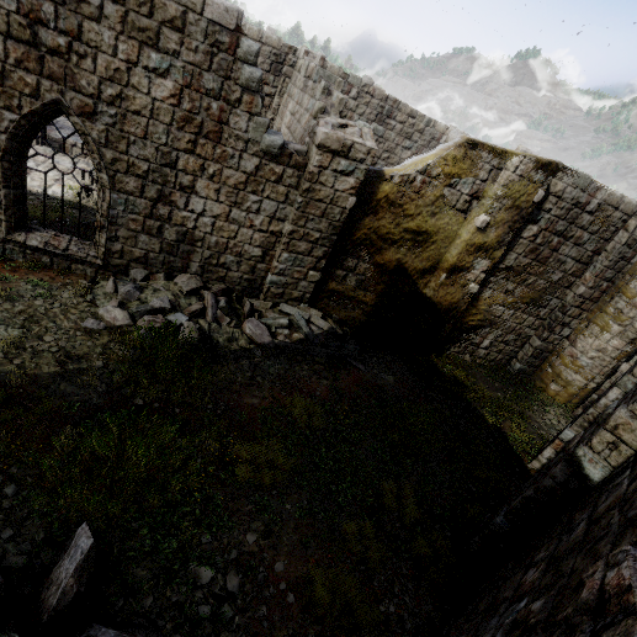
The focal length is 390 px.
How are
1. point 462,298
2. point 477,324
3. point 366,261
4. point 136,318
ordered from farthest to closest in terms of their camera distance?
point 477,324, point 462,298, point 366,261, point 136,318

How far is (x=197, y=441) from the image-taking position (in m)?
6.38

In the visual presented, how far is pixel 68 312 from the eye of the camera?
8273 mm

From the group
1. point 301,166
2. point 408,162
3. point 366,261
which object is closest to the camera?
point 301,166

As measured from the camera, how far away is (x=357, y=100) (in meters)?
17.8

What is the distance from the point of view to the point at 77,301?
28.4 ft

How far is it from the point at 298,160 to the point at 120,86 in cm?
384

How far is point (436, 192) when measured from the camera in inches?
406

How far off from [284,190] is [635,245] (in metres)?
10.7

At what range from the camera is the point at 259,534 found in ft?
18.1

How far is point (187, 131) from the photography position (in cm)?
853

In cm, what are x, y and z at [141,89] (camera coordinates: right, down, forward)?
(-356, -455, 798)

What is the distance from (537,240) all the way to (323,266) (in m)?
6.37

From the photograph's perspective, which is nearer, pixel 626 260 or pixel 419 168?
pixel 419 168

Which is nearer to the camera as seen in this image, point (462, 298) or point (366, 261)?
point (366, 261)

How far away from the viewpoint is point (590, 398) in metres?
13.0

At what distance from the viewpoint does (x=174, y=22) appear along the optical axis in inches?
297

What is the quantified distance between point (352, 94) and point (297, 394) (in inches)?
569

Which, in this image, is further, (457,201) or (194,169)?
(457,201)

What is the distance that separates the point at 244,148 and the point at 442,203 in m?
5.18

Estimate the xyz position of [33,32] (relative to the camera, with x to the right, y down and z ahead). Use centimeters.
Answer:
(-517, -515, 721)

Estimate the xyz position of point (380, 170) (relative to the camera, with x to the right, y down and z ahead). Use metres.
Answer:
(1.46, -3.55, 9.84)

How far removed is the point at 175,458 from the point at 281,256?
19.4ft
